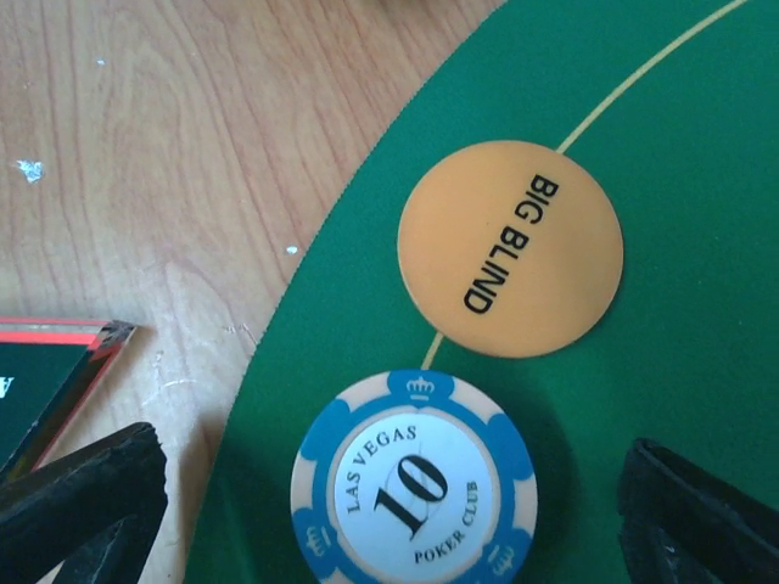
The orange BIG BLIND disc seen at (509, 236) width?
5 cm.
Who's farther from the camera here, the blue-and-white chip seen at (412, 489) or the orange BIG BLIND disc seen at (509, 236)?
The orange BIG BLIND disc.
